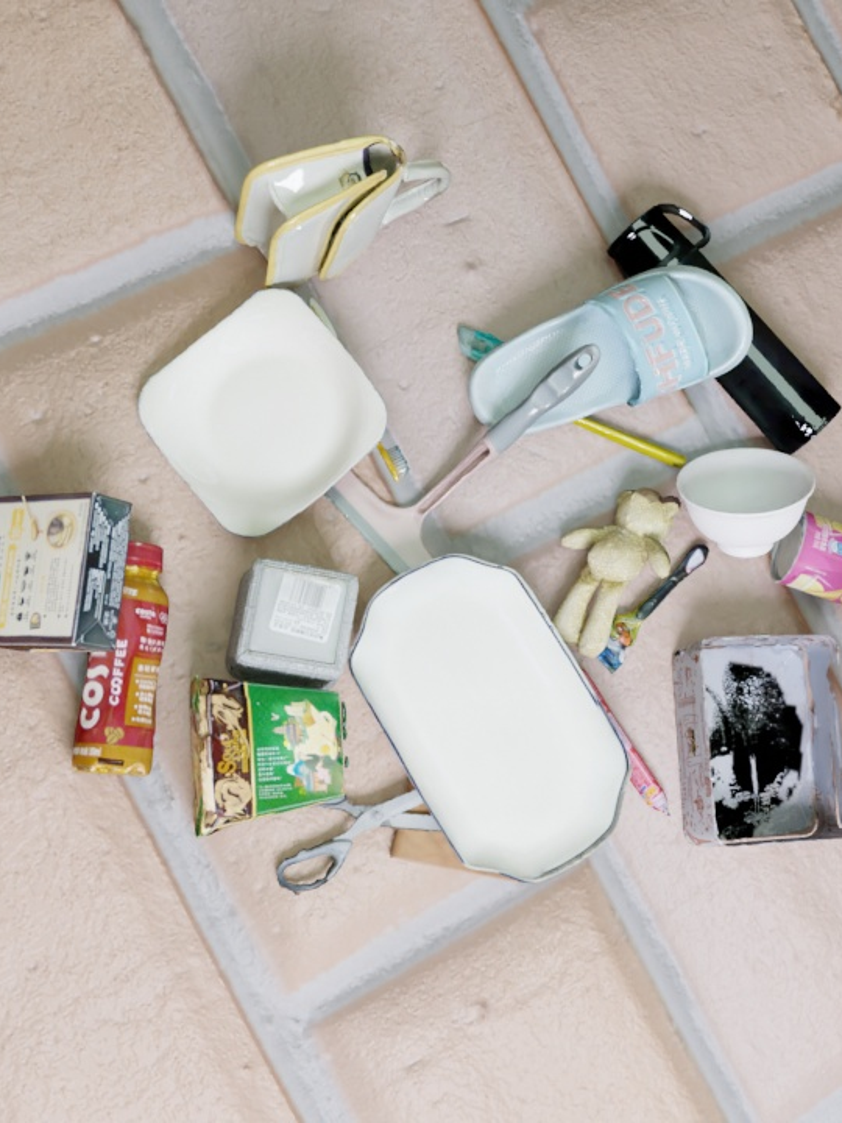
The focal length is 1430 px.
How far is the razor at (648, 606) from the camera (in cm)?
123.0
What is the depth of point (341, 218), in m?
1.099
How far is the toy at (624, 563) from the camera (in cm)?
120.3
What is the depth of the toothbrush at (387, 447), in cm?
115.2
